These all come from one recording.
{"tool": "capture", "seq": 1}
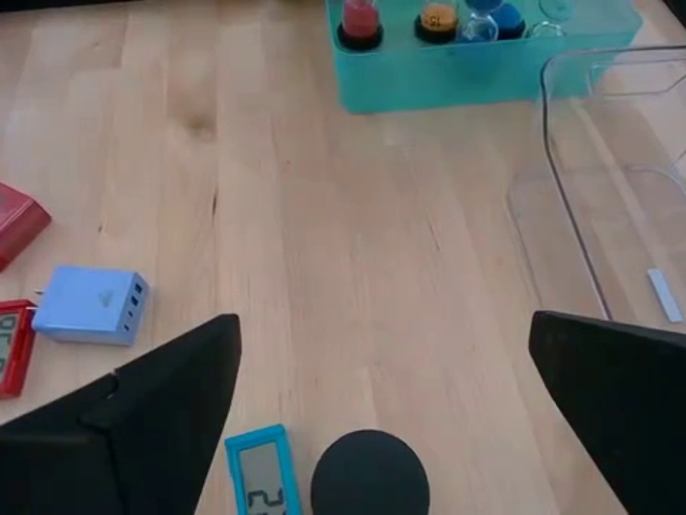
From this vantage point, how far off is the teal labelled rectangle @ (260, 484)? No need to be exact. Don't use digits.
twenty-six centimetres
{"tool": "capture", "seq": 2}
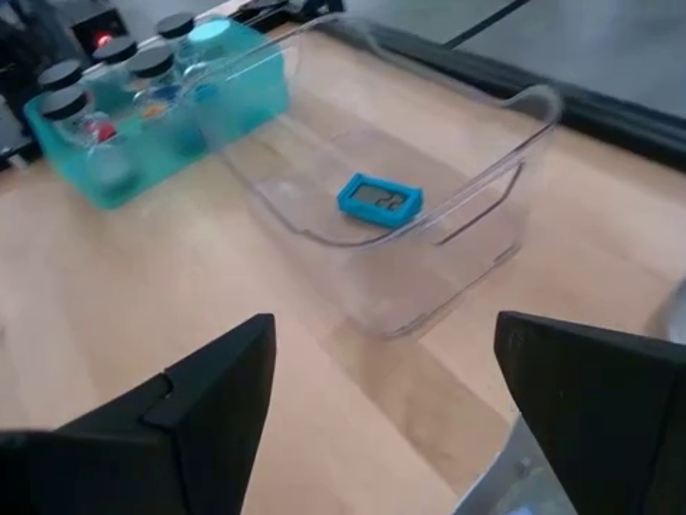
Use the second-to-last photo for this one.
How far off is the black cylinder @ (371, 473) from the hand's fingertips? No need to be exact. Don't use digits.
ten centimetres
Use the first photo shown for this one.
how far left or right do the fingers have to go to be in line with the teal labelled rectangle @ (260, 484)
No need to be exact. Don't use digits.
left: six centimetres
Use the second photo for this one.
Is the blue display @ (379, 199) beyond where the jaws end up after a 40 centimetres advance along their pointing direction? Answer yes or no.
no
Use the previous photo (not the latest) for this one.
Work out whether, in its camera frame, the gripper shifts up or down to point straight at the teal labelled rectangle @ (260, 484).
down
